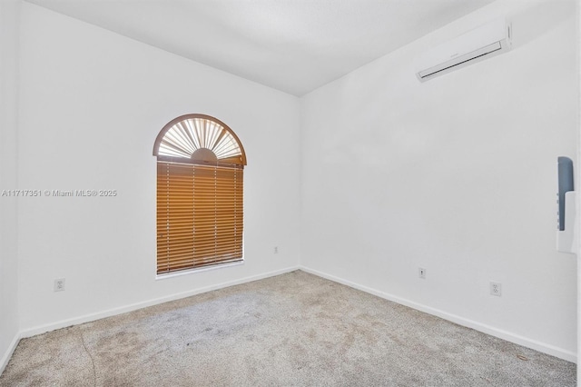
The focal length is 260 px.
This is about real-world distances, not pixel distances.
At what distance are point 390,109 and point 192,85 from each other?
2.37m

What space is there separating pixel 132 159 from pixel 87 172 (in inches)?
15.9

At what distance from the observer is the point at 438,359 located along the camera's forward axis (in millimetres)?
1901

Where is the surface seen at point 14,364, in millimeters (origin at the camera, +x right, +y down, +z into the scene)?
(-1933, 1201, 1845)

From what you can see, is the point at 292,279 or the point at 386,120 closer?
the point at 386,120

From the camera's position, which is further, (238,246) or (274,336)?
(238,246)

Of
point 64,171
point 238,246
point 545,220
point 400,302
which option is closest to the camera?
point 545,220

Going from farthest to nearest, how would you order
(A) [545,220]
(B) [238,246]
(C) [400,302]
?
1. (B) [238,246]
2. (C) [400,302]
3. (A) [545,220]

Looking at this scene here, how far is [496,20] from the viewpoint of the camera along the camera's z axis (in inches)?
80.5

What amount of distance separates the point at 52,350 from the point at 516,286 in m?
3.68

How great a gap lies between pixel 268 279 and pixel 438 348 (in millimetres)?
2257

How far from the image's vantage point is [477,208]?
7.63 feet

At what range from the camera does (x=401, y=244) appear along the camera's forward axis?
2881mm

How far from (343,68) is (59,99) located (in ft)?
10.0

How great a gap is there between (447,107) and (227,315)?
2943 millimetres

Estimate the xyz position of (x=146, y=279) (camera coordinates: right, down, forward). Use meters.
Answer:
(-1.56, 0.93, 2.85)

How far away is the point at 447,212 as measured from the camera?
8.28 feet

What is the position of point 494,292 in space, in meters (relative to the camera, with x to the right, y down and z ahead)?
(1.72, 0.83, 2.22)

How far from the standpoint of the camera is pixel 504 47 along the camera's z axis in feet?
6.86

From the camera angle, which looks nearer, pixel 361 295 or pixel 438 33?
pixel 438 33

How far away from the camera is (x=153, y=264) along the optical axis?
2904 mm

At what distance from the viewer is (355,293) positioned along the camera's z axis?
317 cm

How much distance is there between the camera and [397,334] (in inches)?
88.2
